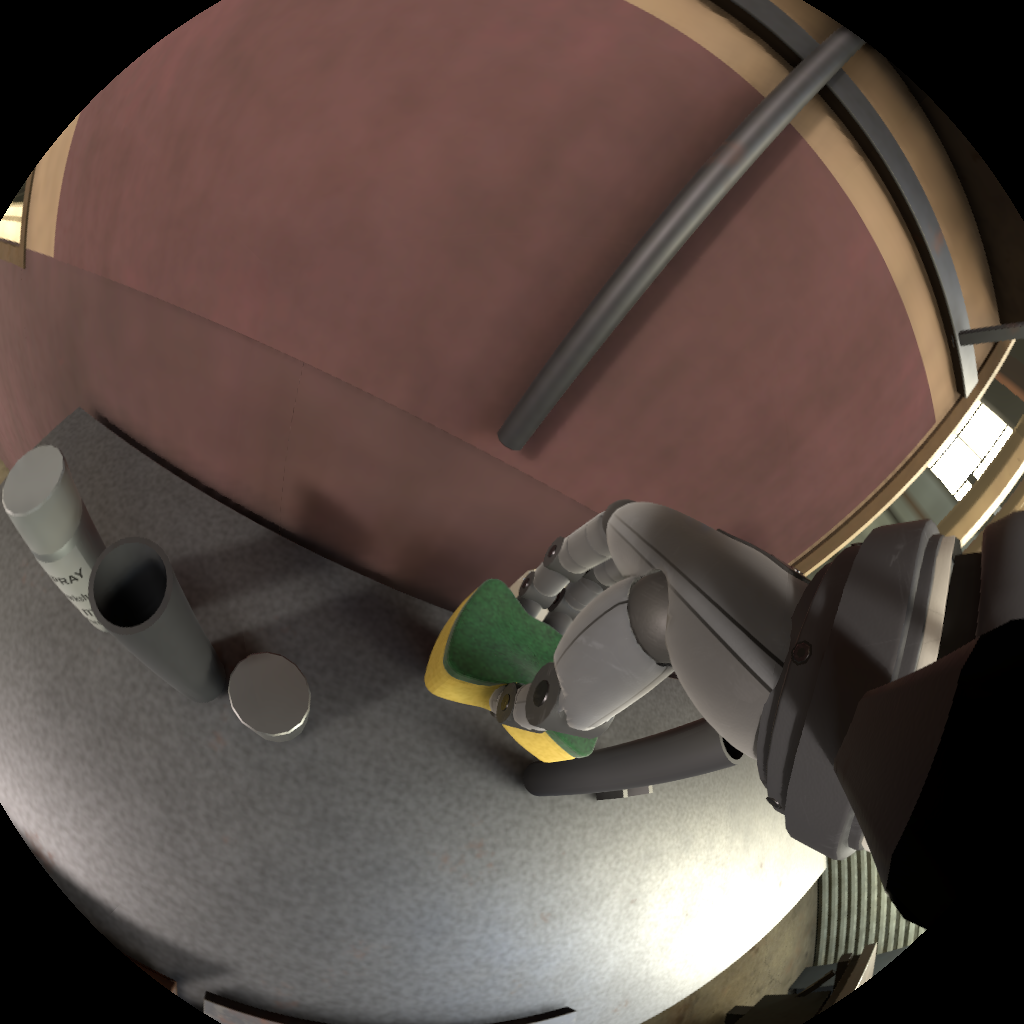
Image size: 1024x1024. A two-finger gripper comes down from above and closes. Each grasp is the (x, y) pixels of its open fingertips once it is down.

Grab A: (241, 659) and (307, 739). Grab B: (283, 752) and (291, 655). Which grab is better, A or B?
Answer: B

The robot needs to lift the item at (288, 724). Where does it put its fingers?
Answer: [[254, 744], [290, 656]]

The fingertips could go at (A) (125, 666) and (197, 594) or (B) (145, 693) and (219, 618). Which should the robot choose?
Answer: A

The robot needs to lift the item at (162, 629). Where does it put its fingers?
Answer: [[103, 648], [187, 567]]

